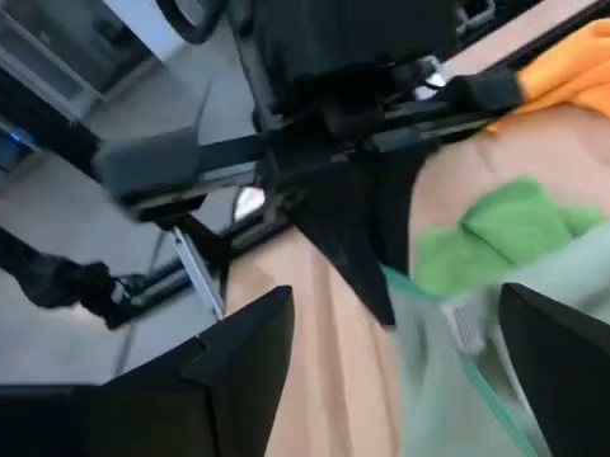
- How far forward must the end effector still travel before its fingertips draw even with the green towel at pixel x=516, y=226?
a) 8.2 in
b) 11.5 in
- b
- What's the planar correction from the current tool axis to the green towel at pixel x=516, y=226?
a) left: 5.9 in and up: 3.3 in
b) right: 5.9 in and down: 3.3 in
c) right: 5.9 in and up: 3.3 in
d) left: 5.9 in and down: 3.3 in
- b
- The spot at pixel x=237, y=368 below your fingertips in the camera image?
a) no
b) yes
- b
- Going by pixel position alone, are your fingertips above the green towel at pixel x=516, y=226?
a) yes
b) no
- b
